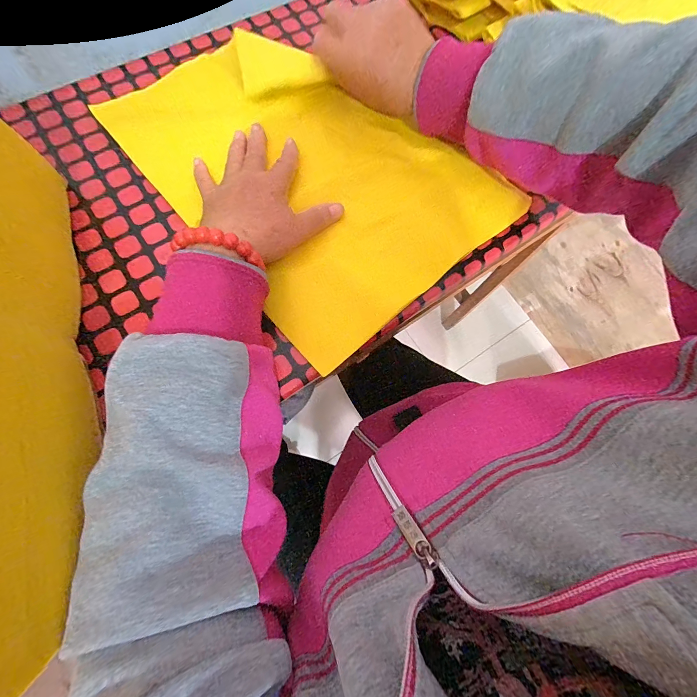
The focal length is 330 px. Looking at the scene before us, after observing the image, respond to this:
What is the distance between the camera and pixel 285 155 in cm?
32.1

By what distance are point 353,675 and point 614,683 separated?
0.102 metres

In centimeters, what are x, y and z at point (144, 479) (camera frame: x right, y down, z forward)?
(-11.9, 7.7, 19.1)

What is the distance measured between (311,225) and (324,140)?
112 millimetres

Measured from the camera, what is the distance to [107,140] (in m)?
0.334

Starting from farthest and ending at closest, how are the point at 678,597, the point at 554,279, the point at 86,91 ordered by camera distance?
1. the point at 554,279
2. the point at 86,91
3. the point at 678,597

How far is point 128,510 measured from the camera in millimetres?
183

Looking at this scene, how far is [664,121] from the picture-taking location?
20.5 centimetres

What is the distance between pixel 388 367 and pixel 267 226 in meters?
0.373

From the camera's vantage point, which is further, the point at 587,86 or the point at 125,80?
the point at 125,80

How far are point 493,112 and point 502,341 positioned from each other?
0.974 metres

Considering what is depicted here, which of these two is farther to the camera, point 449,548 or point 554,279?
point 554,279

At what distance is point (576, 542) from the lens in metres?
0.144

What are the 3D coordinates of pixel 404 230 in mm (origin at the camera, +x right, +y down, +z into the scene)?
(54, -113, 312)

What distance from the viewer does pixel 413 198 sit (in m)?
0.323

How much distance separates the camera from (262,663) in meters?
0.165

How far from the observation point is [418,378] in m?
0.570

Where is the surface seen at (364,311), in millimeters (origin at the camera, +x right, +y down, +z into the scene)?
(14, -33, 292)

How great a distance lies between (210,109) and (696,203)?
40.7cm

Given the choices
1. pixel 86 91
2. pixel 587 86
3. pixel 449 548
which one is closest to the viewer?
pixel 449 548

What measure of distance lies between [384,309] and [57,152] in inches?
14.13

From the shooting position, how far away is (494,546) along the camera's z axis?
0.174 meters
